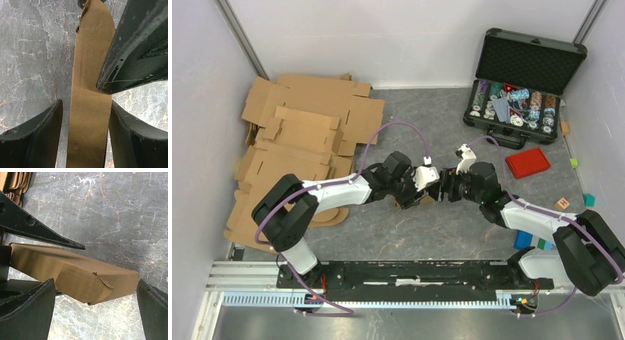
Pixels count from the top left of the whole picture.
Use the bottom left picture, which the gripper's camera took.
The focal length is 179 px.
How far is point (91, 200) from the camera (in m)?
0.250
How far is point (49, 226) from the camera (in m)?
0.296
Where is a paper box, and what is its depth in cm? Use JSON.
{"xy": [80, 276], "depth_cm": 14.1}
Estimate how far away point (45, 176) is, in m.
0.313
